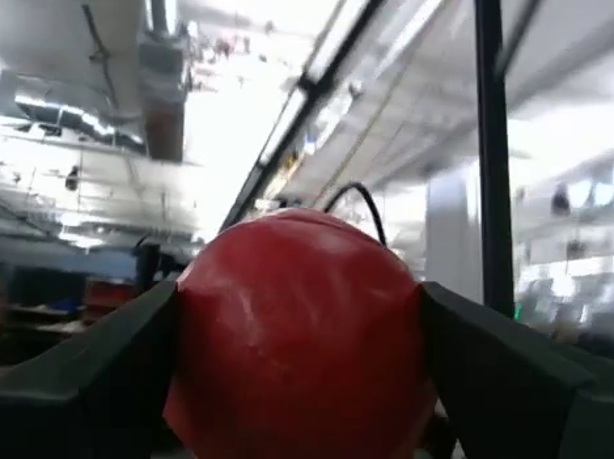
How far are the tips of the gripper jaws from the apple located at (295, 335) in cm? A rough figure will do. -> 2 centimetres
